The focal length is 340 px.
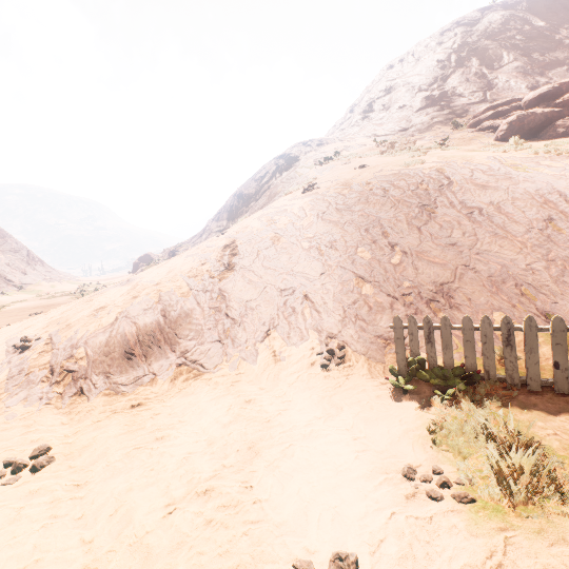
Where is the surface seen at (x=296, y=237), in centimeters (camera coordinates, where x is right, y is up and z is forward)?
(33, 137, 967)

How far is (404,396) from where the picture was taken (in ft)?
16.3

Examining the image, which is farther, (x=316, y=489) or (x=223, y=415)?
(x=223, y=415)

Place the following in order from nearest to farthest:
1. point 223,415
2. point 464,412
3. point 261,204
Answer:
point 464,412
point 223,415
point 261,204

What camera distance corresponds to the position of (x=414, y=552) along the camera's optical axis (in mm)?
2653

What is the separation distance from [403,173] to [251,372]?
851 cm

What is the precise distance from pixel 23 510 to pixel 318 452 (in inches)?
122

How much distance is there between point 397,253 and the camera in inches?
324

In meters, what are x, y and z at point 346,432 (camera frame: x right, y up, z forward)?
(0.74, -1.80, 4.26)

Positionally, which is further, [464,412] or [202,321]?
[202,321]

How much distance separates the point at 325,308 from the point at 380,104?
31.3 m

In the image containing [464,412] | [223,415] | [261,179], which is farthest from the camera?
[261,179]

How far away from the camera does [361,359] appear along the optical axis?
241 inches

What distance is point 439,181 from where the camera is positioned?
32.9ft

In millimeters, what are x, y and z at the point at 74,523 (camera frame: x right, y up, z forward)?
(-2012, -2268, 3240)

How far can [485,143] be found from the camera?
15261 millimetres

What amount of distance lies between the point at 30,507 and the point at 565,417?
5.95 m

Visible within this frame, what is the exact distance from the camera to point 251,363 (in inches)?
257

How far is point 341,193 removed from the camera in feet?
36.9

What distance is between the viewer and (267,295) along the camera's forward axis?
7.88 metres

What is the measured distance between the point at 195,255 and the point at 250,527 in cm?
813

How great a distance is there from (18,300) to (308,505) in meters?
35.6

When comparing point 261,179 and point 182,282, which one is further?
point 261,179
